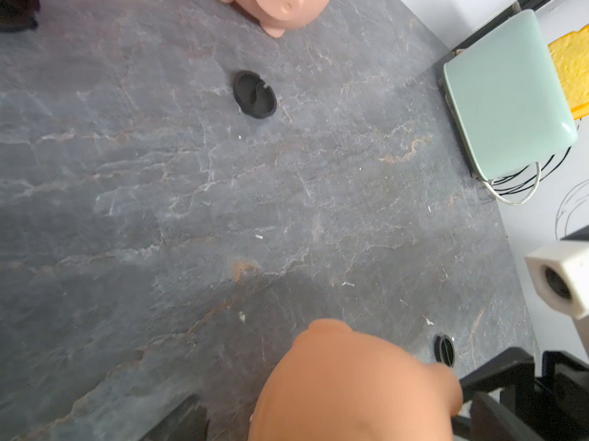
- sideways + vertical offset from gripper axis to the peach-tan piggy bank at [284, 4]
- Left by 3.8 cm; up by 13.7 cm
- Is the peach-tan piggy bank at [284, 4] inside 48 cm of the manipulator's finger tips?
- Yes
